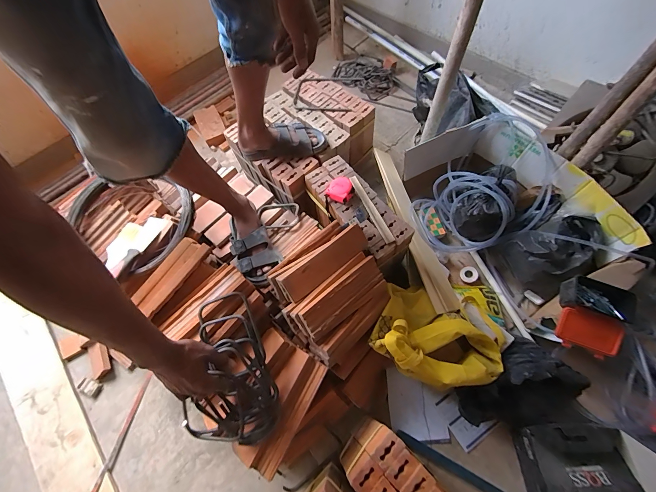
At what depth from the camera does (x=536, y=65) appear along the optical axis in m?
1.173

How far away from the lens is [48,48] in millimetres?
350

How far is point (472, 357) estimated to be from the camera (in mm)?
753

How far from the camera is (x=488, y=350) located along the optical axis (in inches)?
30.21

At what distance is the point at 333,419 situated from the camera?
29.23 inches

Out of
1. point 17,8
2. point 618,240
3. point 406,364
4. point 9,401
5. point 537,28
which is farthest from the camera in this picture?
point 537,28

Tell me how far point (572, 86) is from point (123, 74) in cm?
130.0

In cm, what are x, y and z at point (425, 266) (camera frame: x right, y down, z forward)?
(28.6, 6.0, 88.4)

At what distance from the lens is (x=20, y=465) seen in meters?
0.807

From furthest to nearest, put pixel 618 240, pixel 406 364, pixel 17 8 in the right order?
pixel 618 240
pixel 406 364
pixel 17 8

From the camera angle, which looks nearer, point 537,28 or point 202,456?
point 202,456

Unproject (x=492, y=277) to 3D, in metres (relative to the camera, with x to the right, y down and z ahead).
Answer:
(0.509, 0.099, 0.933)

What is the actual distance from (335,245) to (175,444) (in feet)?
2.269

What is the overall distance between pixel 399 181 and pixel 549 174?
1.412 feet

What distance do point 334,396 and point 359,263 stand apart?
32.9 centimetres

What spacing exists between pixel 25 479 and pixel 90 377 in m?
0.260

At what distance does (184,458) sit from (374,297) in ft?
2.157

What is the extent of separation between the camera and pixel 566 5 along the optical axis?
3.184 feet

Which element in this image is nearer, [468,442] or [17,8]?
[17,8]

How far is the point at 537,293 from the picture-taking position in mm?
857

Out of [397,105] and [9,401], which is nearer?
[9,401]

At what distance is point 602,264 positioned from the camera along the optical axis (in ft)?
2.634

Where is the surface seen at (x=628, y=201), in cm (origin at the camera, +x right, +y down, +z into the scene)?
(94.6, -14.1, 94.8)
